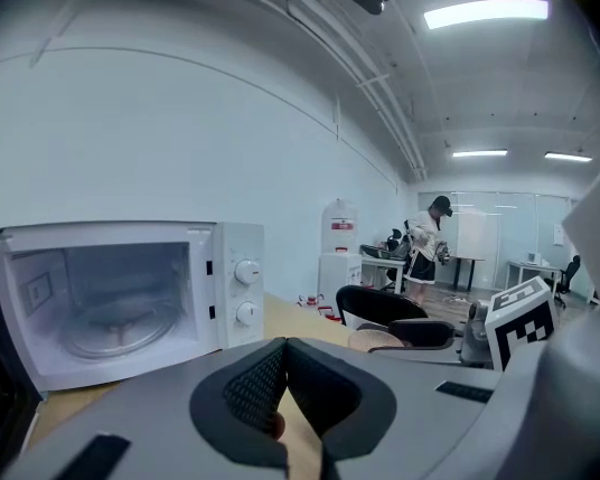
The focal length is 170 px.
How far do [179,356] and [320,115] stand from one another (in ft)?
6.70

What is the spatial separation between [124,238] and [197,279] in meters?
0.12

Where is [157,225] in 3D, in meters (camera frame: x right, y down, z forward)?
(-0.189, -0.024, 0.181)

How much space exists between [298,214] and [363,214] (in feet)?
4.16

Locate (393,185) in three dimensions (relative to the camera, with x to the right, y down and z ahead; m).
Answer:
(2.009, -1.195, 3.402)

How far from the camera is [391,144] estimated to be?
3.46 metres

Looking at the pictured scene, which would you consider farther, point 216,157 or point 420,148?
point 420,148

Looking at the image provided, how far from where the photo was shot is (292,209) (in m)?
1.29

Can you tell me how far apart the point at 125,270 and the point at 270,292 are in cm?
93.0

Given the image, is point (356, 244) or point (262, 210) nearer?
point (262, 210)

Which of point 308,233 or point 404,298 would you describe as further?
point 308,233

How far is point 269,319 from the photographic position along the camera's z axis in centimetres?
44.2

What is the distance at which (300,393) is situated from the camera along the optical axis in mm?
76

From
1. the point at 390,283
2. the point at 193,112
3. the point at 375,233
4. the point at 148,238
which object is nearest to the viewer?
the point at 148,238

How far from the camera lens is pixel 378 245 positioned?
8.753 feet

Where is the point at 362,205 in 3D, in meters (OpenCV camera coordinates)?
(0.830, -0.469, 2.218)

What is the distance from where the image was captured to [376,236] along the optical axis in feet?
8.72

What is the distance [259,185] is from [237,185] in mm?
155

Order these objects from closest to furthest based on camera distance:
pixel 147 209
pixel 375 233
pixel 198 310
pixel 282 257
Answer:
pixel 198 310, pixel 147 209, pixel 282 257, pixel 375 233

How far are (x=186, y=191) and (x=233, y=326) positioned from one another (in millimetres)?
788

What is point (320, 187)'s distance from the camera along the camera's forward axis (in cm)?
154.3

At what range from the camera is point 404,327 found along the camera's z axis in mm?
205

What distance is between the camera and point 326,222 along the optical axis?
60.29 inches
